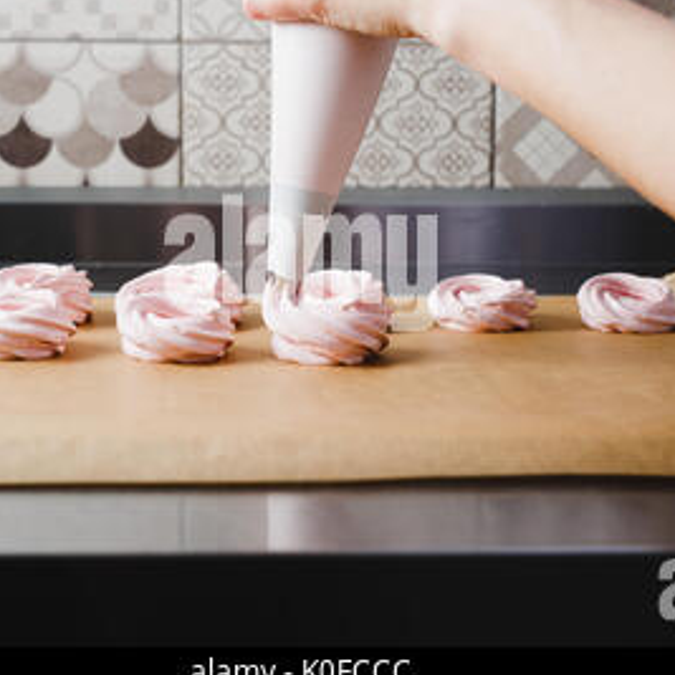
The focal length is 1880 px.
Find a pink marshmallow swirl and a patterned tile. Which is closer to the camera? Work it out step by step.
Pink marshmallow swirl: pixel (329, 319), depth ≈ 89.9 cm
Patterned tile: pixel (21, 115), depth ≈ 135.1 cm
Compare the depths: 89.9 < 135.1
Answer: pink marshmallow swirl
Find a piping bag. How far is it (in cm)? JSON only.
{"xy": [317, 132], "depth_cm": 80.9}
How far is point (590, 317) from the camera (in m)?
1.00
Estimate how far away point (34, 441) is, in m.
0.77
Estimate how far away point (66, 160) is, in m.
1.36
